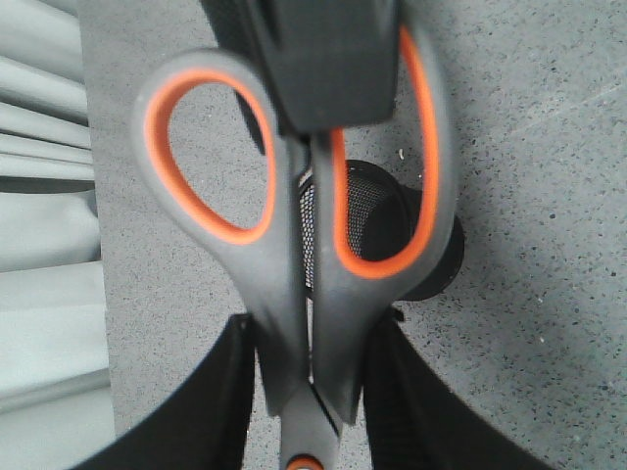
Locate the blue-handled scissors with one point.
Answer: I can't tell, because I don't see any blue-handled scissors.
Based on this photo, what's the distance between the point at [340, 96] and the scissors at [295, 295]? Answer in a sentence.
Answer: Measured in 3D, the distance from the point at [340, 96] to the scissors at [295, 295] is 4.8 cm.
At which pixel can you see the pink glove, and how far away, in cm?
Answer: I don't see a pink glove.
